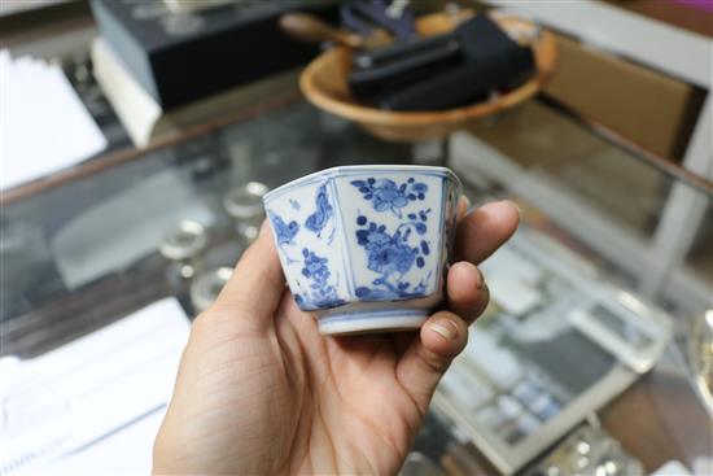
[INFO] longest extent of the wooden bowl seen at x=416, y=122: 24.7 cm
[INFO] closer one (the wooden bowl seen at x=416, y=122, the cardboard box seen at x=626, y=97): the wooden bowl
